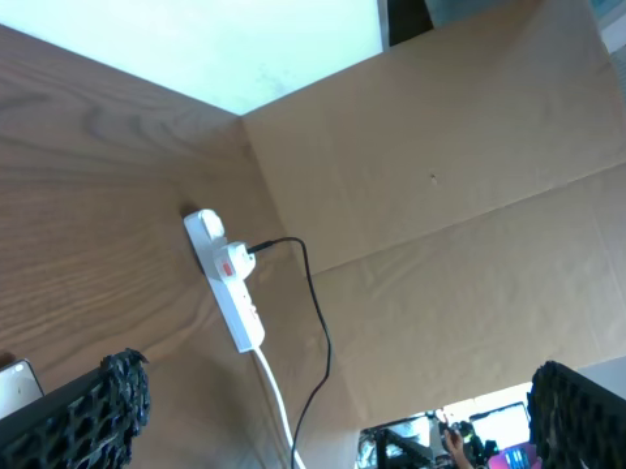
In camera coordinates, the black lead near column 327, row 352 has a depth of 99.7 centimetres.
Between point column 3, row 382 and point column 183, row 262, the one lying at greater depth is point column 183, row 262.
The camera is separated from point column 181, row 418 by 44.2 centimetres.
